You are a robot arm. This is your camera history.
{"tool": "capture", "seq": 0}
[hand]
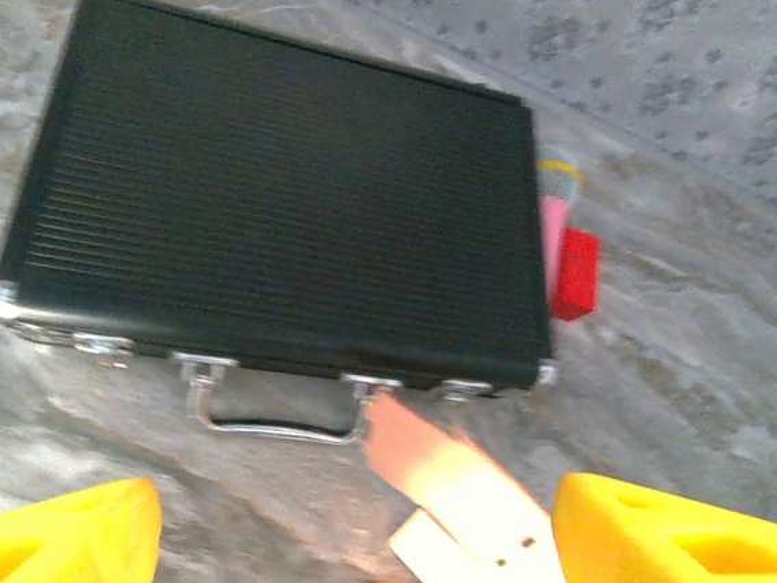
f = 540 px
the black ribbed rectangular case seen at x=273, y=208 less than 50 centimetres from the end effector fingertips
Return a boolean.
true
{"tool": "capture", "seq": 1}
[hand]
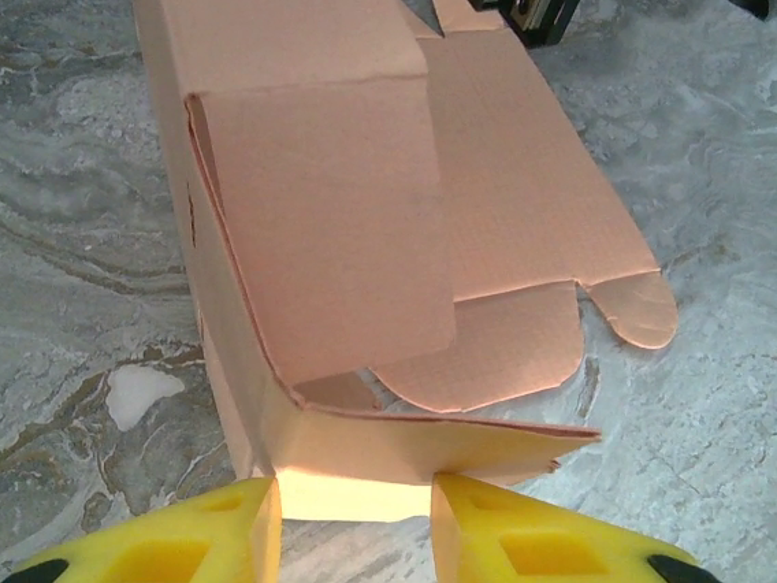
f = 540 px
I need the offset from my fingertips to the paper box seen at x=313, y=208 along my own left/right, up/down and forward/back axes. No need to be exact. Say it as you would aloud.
left one centimetre, up five centimetres, forward one centimetre
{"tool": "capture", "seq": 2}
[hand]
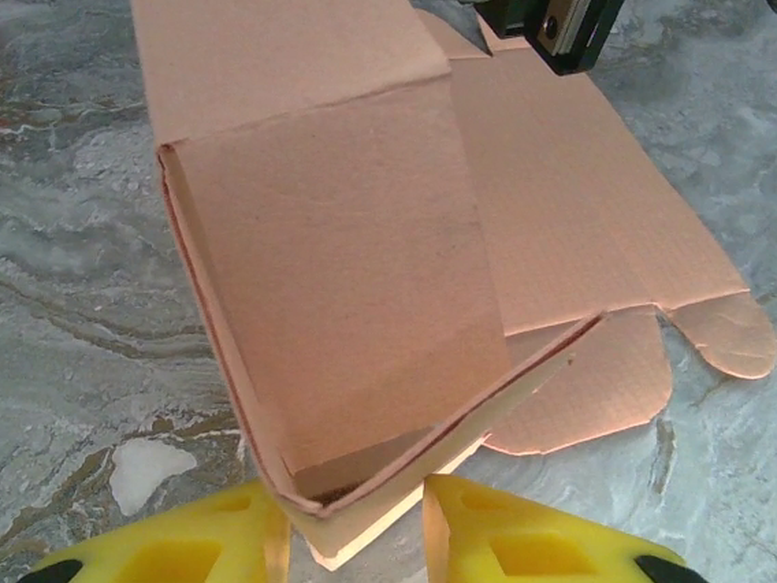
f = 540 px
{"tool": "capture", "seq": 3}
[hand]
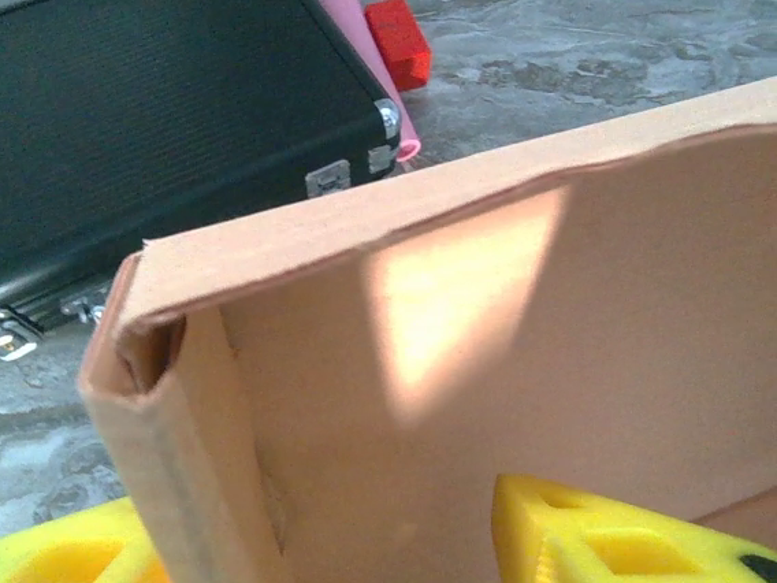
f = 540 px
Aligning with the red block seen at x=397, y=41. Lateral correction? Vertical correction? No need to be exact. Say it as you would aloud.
right three centimetres, up eight centimetres
